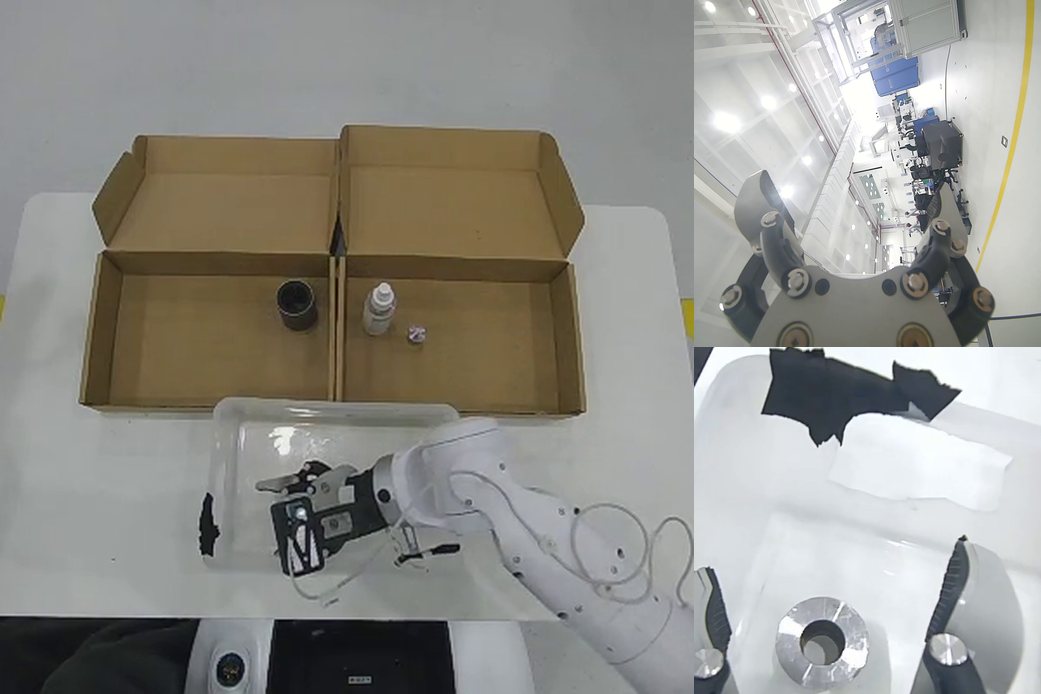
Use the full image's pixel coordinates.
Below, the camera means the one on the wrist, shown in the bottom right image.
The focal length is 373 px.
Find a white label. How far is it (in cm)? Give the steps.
Position in the image: (921, 463)
Edges: (842, 444), (1001, 488)
Span in pixels = sqrt((1001 - 842)**2 + (488 - 444)**2) = 165 px
Real span ~ 7.2 cm
Distance from the camera = focal length * real span / span in pixels = 373 * 7.2 / 165 = 16.3 cm
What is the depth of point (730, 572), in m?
0.204
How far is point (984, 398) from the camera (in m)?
0.259
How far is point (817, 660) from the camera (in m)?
0.158
